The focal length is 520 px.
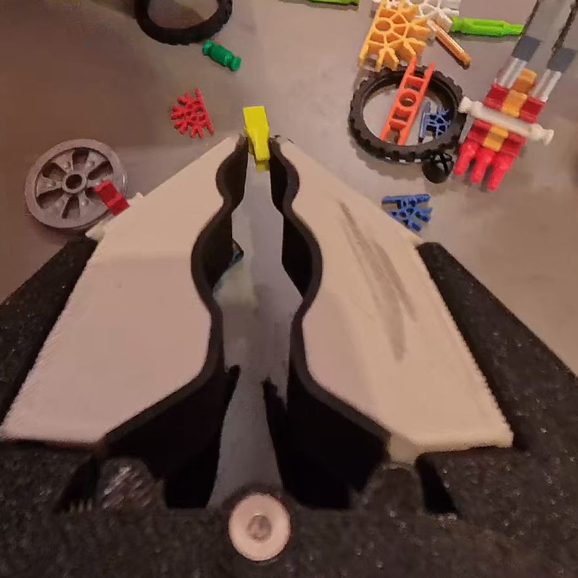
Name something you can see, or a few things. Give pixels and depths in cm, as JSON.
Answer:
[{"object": "small yellow connector", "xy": [254, 122], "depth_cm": 13.9}]

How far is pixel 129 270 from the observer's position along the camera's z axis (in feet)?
0.29

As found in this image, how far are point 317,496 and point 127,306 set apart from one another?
0.362 ft

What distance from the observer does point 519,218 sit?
0.628 feet

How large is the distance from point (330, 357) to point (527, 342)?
0.097ft

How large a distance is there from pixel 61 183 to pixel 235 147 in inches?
4.01

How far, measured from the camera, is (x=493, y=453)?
2.71 inches

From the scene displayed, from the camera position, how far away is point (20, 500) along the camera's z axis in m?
0.06

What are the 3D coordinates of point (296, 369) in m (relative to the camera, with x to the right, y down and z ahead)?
(0.001, 0.010, 0.076)

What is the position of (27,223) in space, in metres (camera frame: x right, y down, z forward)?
(-0.101, -0.026, 0.193)

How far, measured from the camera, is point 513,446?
0.228 ft

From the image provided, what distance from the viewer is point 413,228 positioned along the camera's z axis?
19.0 cm

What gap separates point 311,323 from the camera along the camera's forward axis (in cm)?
8.2

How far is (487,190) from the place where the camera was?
0.19 meters
